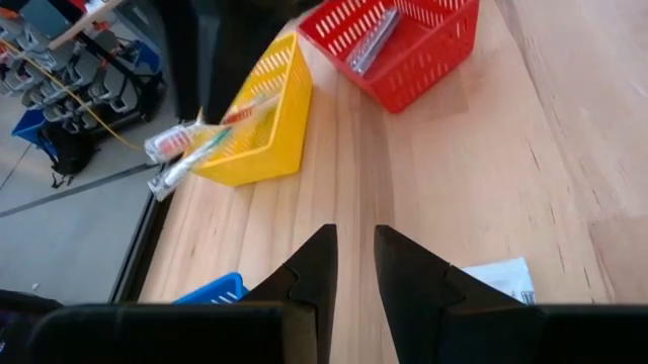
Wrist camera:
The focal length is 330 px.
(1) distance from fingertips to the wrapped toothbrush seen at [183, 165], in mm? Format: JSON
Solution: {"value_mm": 230}
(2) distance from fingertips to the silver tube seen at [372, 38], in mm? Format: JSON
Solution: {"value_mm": 285}
